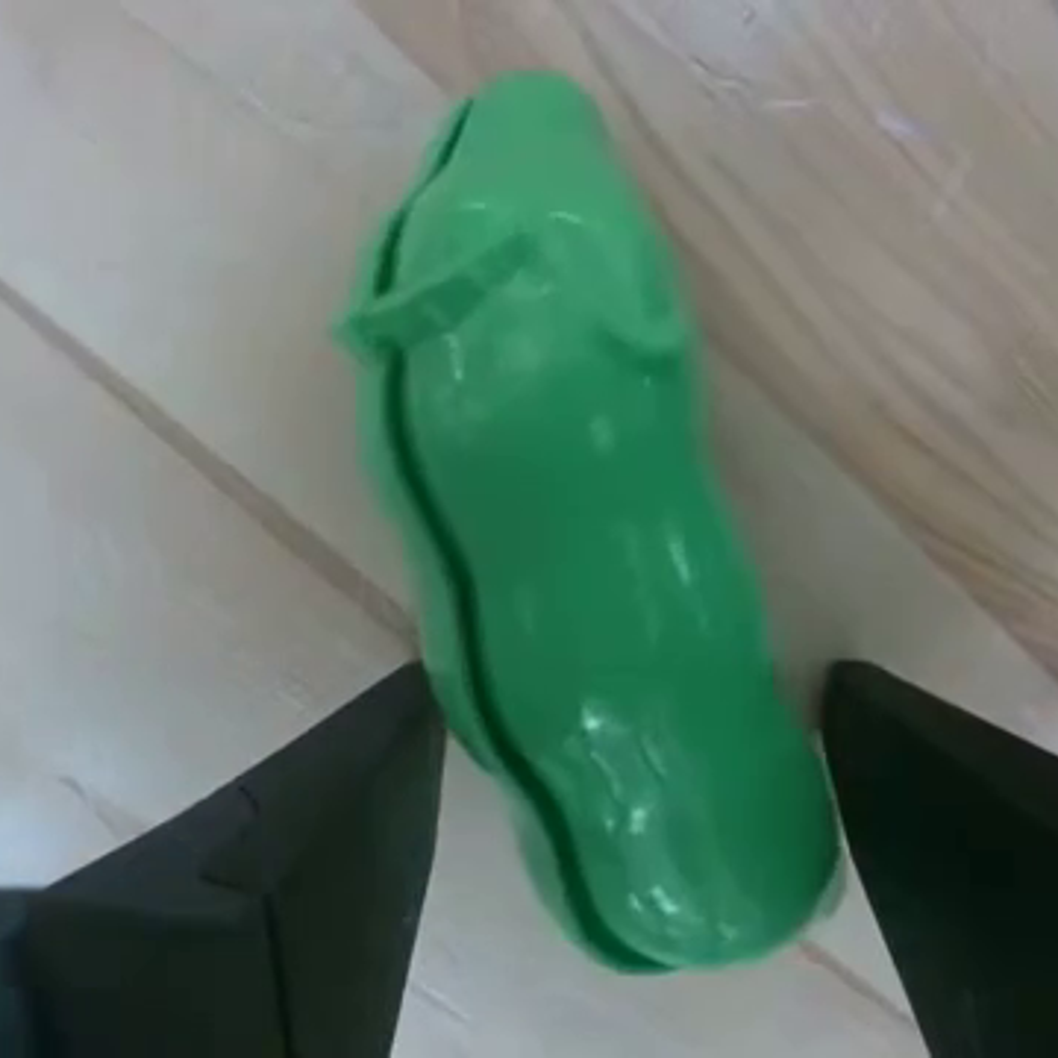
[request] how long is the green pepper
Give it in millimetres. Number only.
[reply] 85
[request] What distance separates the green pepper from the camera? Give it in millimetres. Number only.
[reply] 86
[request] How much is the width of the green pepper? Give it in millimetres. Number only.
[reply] 31
